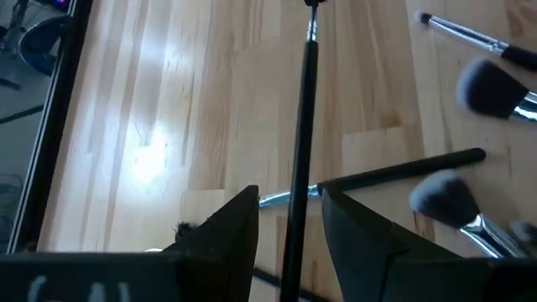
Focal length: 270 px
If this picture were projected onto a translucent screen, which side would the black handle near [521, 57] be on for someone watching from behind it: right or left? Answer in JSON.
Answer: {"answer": "left"}
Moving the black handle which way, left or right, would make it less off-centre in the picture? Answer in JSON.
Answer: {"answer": "left"}
